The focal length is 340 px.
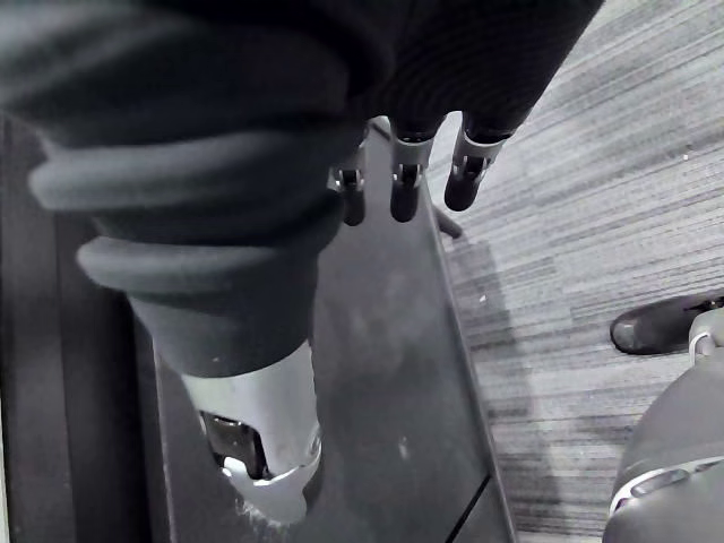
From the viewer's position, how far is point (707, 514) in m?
0.11

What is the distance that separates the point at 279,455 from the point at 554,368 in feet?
1.98

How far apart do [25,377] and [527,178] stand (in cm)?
69.2

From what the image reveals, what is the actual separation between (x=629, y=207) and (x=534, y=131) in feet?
0.67

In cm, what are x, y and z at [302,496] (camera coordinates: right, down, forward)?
(-1.3, 5.6, 9.0)

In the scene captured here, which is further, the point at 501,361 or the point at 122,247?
the point at 501,361

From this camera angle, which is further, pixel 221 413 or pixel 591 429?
pixel 591 429

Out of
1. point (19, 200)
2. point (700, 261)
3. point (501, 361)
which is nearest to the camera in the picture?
point (19, 200)

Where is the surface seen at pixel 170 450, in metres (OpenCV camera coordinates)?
(-0.072, 0.065, 0.134)

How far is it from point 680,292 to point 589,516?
35.9cm

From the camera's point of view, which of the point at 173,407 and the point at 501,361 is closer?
the point at 173,407

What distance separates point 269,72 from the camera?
4.3 centimetres

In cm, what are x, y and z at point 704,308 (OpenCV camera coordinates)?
(46.8, 3.2, 44.8)

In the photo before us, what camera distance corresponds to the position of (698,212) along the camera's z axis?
0.47 metres

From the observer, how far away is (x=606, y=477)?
1.662 ft

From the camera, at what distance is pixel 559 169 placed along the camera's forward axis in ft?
1.92

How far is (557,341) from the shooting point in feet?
1.86

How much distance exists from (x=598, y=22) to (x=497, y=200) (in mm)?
326

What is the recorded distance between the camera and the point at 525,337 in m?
0.59

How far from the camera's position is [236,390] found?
67 millimetres

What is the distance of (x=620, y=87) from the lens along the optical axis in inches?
21.45

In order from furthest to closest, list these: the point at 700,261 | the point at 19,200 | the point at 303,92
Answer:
the point at 700,261, the point at 19,200, the point at 303,92
